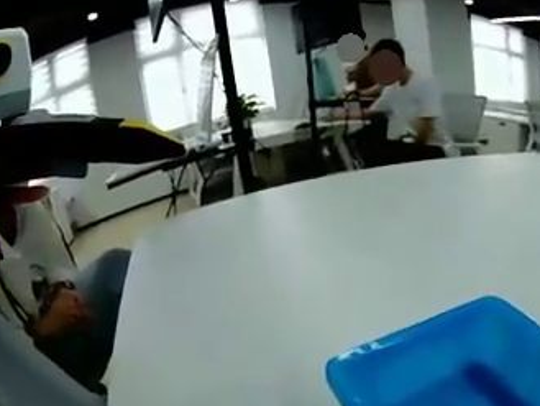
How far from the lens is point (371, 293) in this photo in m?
0.297

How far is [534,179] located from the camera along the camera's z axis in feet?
1.959

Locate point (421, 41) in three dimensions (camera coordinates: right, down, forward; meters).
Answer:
(1.461, -1.825, 3.196)

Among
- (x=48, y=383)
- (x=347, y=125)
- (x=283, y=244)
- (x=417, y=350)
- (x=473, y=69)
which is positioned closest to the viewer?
(x=417, y=350)

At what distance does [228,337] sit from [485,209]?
1.365ft

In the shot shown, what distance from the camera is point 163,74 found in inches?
154.30

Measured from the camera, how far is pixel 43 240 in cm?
82.6

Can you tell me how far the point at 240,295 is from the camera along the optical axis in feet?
1.110

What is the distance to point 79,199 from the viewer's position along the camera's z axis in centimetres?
398.0

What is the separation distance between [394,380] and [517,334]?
0.260ft

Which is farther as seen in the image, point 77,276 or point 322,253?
point 77,276

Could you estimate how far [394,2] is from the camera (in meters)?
3.448

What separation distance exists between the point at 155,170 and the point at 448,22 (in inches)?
144.76

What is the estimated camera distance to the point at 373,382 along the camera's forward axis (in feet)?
0.525

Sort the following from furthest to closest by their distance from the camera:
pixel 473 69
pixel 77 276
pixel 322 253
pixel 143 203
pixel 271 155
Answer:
pixel 143 203, pixel 473 69, pixel 271 155, pixel 77 276, pixel 322 253

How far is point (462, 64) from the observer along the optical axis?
323.5 cm

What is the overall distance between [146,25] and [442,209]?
4.361 m

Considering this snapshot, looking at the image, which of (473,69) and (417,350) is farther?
(473,69)

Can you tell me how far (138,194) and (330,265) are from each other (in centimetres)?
417.2

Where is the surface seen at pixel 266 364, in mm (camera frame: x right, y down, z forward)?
(-5, 116, 234)

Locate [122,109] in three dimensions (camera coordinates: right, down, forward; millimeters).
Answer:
(-1806, -1229, 3902)

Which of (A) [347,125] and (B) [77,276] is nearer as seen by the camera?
(B) [77,276]

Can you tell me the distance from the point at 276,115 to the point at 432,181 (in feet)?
12.651
